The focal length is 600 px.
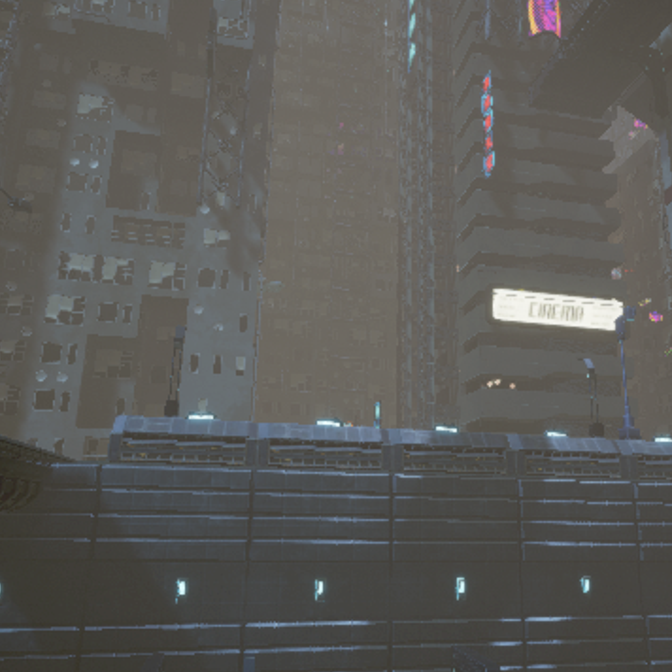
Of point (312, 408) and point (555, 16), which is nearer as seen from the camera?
point (555, 16)

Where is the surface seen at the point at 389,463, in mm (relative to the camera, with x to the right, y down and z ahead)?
(2497, 5768, 26788)

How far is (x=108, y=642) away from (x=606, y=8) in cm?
4385

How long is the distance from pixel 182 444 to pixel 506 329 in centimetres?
2530

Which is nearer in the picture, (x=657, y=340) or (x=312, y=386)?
(x=657, y=340)

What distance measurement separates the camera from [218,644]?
2330cm

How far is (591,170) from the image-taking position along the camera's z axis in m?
47.1

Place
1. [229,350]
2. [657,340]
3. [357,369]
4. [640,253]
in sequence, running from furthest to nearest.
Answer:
[357,369]
[640,253]
[657,340]
[229,350]

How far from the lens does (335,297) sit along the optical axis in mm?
70080

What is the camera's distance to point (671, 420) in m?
53.1

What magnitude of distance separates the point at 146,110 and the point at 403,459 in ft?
107

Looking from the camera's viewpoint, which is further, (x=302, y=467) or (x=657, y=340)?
(x=657, y=340)

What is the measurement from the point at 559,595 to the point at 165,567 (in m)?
17.1

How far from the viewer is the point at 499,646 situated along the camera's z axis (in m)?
25.0

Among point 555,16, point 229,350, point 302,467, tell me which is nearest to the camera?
point 302,467

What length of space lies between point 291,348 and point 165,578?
43.0m

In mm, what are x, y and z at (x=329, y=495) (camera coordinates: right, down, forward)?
(-200, 6869, 25613)

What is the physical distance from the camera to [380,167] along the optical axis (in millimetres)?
75741

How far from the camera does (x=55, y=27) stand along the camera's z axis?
43745 mm

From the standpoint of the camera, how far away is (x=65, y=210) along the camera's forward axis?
137 ft

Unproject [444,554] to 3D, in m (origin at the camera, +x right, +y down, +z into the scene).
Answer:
(4.79, 9.52, 25.66)

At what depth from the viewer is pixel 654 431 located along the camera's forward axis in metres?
55.4

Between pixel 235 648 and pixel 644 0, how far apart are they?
139 feet
